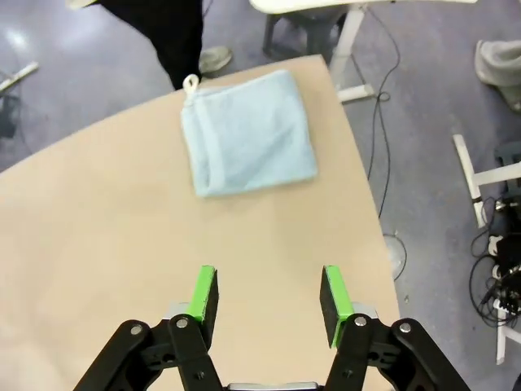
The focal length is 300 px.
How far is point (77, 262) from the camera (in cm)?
44.9
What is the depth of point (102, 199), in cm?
45.4
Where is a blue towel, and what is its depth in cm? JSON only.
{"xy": [247, 136], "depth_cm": 42.5}
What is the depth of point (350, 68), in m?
1.359
